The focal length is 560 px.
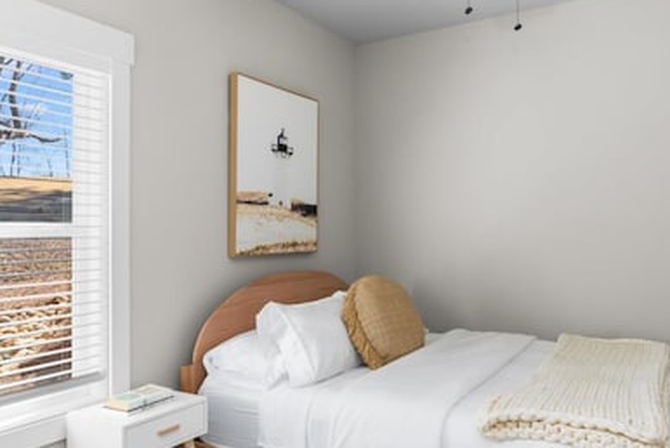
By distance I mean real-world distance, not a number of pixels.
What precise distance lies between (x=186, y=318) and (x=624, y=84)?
281 cm

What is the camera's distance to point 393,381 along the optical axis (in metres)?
2.44

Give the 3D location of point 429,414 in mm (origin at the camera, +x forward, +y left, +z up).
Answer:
(2087, -356, -704)

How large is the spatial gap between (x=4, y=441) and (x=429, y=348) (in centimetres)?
190

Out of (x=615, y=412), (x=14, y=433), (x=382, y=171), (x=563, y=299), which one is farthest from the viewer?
(x=382, y=171)

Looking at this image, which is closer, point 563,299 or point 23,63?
point 23,63

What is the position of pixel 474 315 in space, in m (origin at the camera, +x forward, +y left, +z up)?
(3.78, -0.96, -0.62)

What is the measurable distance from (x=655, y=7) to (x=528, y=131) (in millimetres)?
1004

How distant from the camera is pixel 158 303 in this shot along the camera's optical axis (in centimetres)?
279

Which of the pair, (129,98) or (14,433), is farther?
(129,98)

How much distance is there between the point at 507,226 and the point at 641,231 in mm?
811

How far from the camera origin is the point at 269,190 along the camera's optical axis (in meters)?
3.45

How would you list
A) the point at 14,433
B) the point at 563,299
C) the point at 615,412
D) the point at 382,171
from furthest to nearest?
the point at 382,171
the point at 563,299
the point at 14,433
the point at 615,412

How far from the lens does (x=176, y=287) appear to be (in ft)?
9.43

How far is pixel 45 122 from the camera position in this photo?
2377mm

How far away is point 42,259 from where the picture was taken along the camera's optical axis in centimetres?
237

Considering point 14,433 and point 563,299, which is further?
point 563,299

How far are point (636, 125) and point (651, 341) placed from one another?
1.26 m

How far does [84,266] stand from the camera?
8.22ft

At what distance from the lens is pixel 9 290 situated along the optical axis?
226cm

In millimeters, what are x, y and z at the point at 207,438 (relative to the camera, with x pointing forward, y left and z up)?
(2748, 589, -1005)

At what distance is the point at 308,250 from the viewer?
378 centimetres

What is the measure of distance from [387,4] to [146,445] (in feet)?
9.07
